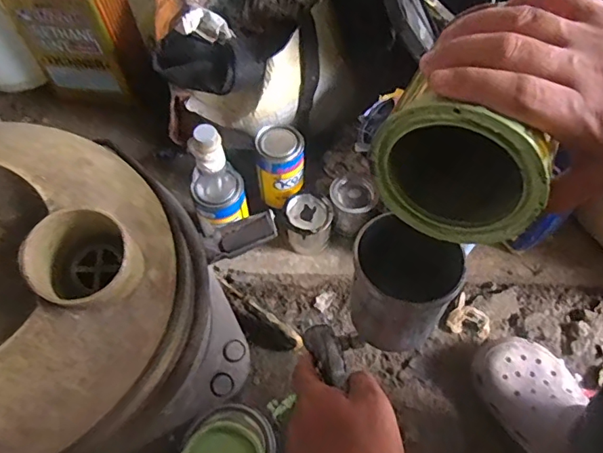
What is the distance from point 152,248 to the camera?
37.3cm

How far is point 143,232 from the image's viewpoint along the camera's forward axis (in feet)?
1.22

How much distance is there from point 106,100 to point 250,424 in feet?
2.03

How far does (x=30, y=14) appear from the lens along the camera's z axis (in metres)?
0.74

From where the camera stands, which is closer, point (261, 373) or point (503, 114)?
point (503, 114)

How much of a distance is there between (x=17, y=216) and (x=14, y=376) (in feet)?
0.35

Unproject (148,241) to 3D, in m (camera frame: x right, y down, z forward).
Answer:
(-0.115, 0.011, 0.371)

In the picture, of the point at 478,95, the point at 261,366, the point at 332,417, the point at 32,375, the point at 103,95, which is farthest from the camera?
the point at 103,95

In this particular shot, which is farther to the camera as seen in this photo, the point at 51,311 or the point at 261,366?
the point at 261,366

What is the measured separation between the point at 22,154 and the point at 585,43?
362 mm

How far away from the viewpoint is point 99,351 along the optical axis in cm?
33.3

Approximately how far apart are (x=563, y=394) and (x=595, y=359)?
4.68 inches

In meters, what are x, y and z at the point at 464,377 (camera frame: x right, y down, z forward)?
(0.241, 0.222, 0.731)

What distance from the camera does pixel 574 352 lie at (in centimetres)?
74.0

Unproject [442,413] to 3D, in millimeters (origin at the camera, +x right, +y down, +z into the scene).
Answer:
(200, 263, 702)

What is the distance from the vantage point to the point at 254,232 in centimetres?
56.4

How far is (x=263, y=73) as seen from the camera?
685 millimetres

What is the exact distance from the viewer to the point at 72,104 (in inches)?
35.74

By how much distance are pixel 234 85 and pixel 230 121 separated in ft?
0.29

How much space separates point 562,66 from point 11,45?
89.8cm

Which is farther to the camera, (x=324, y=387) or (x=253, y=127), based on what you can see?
(x=253, y=127)

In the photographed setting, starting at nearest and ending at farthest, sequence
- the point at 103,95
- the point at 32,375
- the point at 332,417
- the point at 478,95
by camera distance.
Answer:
the point at 478,95, the point at 32,375, the point at 332,417, the point at 103,95

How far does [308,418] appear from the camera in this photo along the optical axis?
368 millimetres
